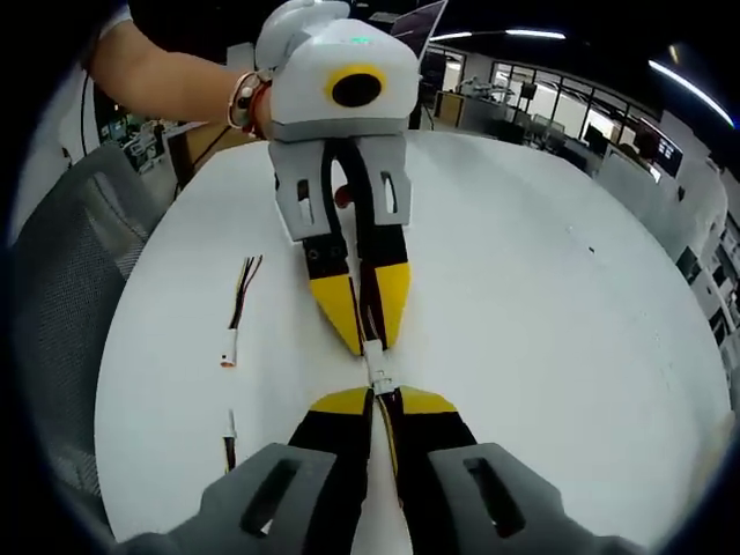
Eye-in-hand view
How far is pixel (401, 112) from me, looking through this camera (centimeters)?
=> Pixel (401, 112) sits about 10.6 cm away.
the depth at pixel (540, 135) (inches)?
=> The camera is 132.0 in from pixel (540, 135).
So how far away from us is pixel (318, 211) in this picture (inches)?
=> Close to 4.8 in.
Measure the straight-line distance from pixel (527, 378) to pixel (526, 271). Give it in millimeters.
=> Somewhere around 111 mm.
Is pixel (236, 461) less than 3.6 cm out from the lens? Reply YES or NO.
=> NO
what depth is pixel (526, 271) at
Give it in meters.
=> I'd say 0.203 m.
